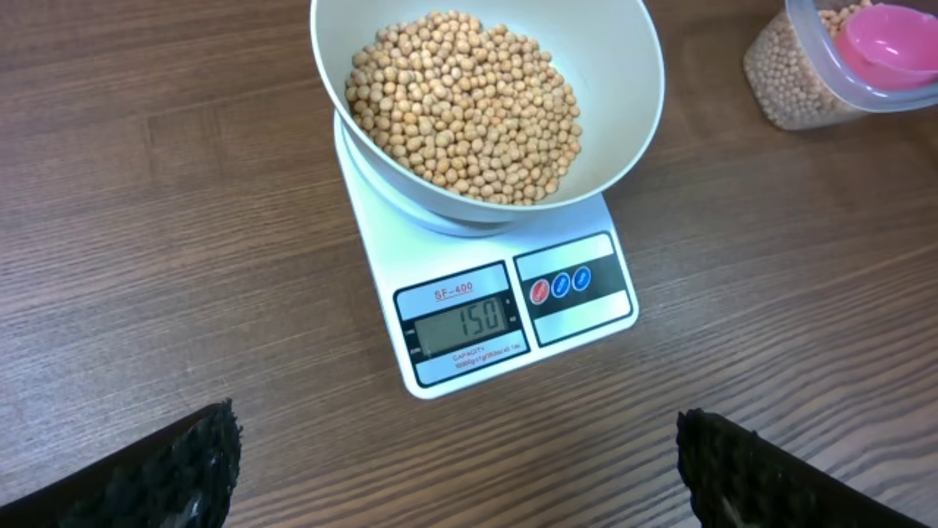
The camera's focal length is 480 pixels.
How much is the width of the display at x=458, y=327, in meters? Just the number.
0.02
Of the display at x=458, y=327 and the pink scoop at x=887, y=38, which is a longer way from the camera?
pink scoop
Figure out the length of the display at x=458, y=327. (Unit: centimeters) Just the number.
5
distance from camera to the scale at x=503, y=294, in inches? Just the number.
11
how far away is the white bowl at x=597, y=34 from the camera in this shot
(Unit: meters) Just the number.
0.26
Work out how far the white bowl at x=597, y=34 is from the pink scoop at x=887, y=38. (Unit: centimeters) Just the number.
27
